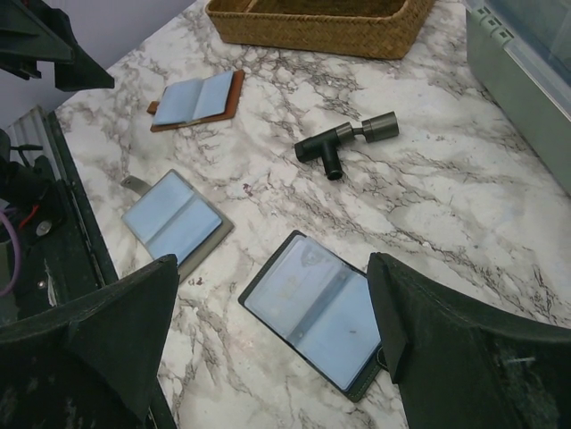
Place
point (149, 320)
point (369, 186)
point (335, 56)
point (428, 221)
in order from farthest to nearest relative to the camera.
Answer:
point (335, 56), point (369, 186), point (428, 221), point (149, 320)

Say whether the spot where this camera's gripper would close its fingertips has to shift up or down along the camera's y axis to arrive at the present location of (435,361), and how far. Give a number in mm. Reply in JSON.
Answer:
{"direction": "down", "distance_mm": 17}

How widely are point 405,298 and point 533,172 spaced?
32.8cm

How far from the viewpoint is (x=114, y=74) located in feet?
2.38

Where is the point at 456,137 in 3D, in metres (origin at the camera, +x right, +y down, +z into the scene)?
(0.192, -0.091, 0.398)

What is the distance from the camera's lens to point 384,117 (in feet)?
1.34

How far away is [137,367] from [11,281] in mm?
548

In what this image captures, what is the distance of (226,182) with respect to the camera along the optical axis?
47.9cm

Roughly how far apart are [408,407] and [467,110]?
393mm

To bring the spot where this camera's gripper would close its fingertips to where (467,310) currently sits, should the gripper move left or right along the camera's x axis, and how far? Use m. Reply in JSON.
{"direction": "right", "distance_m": 0.050}

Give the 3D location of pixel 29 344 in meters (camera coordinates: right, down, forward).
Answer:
(-0.049, 0.024, 0.066)

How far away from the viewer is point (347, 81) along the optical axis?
49.5 centimetres

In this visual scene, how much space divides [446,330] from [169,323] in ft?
0.34

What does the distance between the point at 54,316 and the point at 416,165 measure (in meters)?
0.38

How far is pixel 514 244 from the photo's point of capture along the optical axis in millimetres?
325

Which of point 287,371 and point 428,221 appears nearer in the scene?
point 287,371

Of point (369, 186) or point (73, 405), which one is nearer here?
point (73, 405)

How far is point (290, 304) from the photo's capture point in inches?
13.94

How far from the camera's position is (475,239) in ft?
1.11

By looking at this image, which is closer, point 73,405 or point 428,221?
point 73,405

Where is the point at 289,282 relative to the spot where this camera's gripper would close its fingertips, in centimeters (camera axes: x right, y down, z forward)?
(0.7, 4.9, 21.4)

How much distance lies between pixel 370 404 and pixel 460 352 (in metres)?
0.27

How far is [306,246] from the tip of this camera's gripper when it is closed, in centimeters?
22.9

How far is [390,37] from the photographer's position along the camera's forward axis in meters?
0.46

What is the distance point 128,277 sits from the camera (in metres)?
0.12

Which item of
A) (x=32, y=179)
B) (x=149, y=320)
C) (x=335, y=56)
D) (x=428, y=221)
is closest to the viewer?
(x=149, y=320)

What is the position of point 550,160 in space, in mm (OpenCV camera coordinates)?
(249, -54, 327)
